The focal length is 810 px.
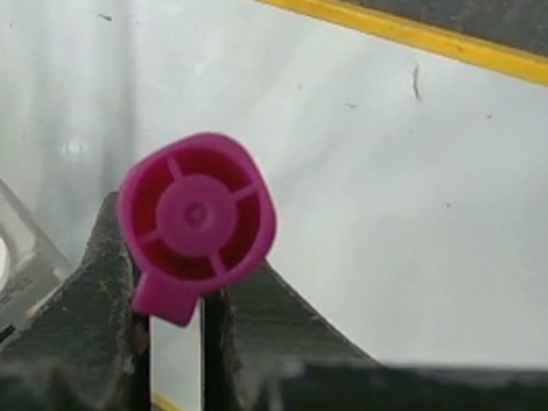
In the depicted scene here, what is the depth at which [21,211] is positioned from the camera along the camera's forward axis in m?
0.268

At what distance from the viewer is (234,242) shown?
9.5 centimetres

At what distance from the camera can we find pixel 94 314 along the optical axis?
9.8 cm

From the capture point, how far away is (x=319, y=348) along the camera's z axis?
0.091m

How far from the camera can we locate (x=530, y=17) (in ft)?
1.157

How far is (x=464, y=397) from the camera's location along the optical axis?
0.117 feet

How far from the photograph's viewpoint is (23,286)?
258 mm

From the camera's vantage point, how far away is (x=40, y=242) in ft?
0.853
